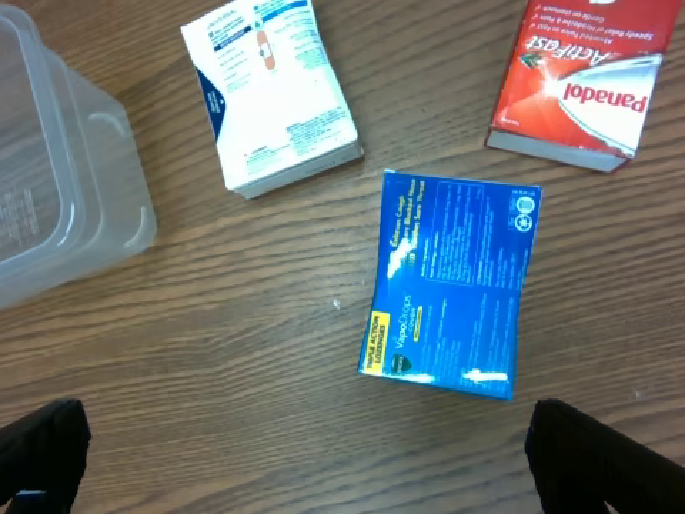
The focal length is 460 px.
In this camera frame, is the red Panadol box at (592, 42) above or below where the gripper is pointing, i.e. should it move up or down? up
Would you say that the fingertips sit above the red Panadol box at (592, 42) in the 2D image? no
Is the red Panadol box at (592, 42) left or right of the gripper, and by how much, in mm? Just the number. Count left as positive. -147
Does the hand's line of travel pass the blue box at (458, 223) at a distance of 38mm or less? no
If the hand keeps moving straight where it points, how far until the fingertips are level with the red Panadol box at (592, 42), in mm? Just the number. 187
